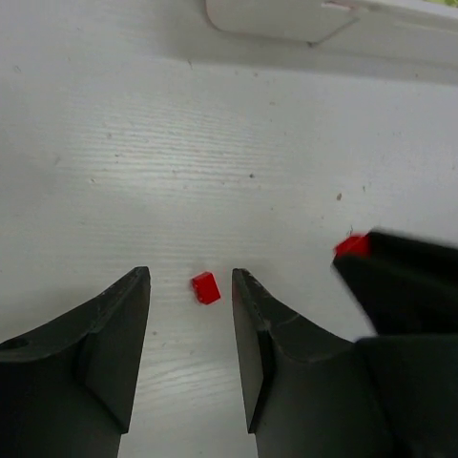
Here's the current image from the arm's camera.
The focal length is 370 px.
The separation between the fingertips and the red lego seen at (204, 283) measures 5.9 centimeters.
